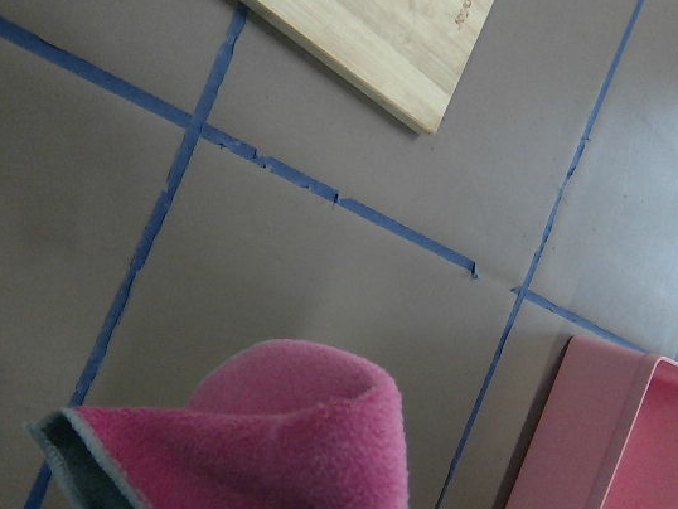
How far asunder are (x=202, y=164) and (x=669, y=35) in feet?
1.932

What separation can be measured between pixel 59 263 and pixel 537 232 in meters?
0.460

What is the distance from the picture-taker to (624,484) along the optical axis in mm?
811

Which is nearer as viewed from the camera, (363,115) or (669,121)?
(363,115)

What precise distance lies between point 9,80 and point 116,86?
5.8 centimetres

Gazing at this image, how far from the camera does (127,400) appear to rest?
39.7cm

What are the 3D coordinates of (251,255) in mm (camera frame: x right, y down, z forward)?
(-64, 0, 427)

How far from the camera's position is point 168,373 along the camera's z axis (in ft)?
1.345

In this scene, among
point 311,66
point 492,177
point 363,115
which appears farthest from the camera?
point 492,177

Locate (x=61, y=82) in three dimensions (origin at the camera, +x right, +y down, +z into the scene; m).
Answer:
(-0.160, -0.099, 0.331)

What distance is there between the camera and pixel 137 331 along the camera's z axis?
1.281 ft

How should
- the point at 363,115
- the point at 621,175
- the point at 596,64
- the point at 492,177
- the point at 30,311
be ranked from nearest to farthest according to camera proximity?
the point at 30,311 < the point at 363,115 < the point at 492,177 < the point at 596,64 < the point at 621,175

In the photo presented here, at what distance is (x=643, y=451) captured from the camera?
80.7 cm

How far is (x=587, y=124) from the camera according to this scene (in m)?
0.625

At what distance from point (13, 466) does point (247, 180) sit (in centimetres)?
23.6

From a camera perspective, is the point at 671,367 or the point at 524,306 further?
the point at 671,367

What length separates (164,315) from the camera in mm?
399

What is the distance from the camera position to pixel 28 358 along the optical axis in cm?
35.4

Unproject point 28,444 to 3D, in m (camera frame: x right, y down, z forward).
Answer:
(-0.195, 0.119, 0.366)

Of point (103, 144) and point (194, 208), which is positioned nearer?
point (103, 144)

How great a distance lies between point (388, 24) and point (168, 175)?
199 millimetres

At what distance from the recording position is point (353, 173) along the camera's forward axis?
0.463 m
